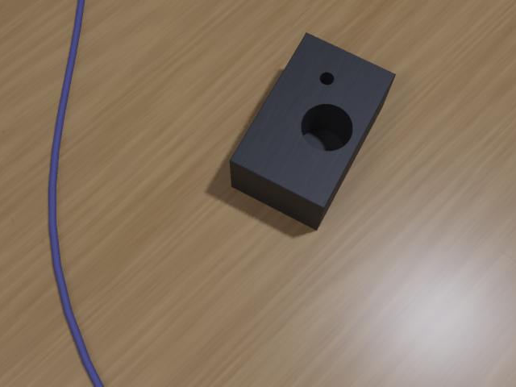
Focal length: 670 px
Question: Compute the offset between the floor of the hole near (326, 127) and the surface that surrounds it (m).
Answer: 0.04

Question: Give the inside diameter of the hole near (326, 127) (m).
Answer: 0.03

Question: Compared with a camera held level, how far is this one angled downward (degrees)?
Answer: 71

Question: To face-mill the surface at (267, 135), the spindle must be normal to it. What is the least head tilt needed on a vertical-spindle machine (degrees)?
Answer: 0

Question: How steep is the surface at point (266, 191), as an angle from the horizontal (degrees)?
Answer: 90

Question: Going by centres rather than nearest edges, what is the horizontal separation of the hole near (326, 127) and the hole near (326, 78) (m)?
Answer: 0.03

